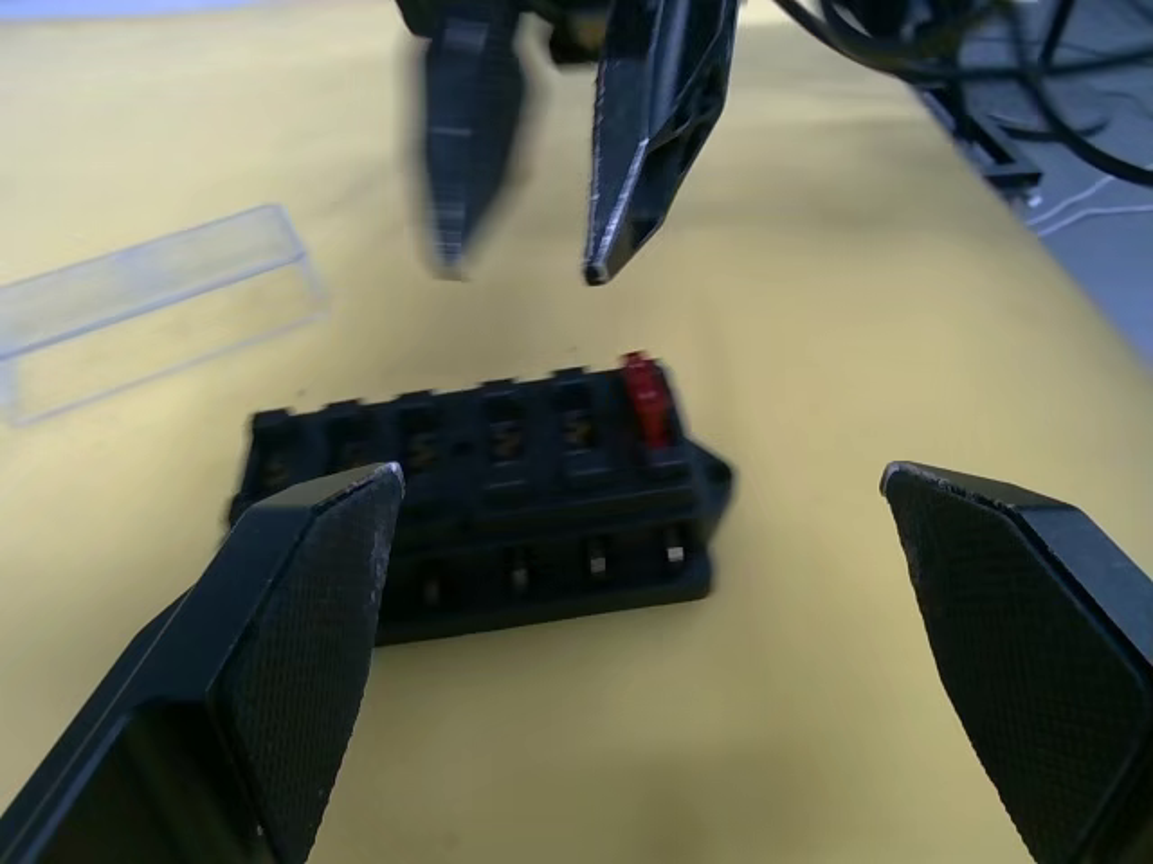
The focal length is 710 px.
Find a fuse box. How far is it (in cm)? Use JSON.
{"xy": [478, 495], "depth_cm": 13.3}
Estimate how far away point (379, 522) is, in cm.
9.4
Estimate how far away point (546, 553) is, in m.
0.137
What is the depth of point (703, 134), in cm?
13.0
